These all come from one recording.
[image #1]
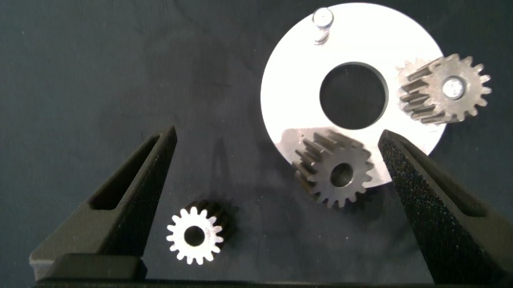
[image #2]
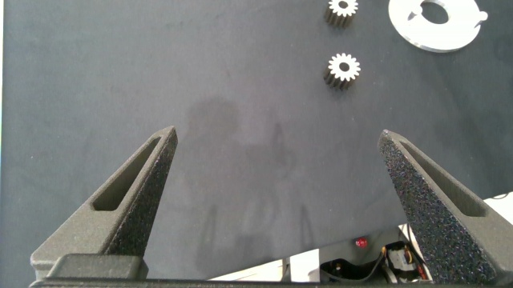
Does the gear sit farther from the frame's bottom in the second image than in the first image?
Yes.
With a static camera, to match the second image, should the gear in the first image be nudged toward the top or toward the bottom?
Toward the top.
